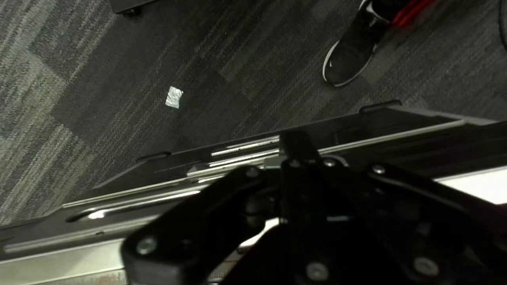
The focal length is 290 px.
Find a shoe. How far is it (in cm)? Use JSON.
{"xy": [351, 52], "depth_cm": 85.1}
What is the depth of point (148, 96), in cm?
97.2
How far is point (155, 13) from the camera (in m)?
0.918
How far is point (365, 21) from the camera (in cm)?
75.9
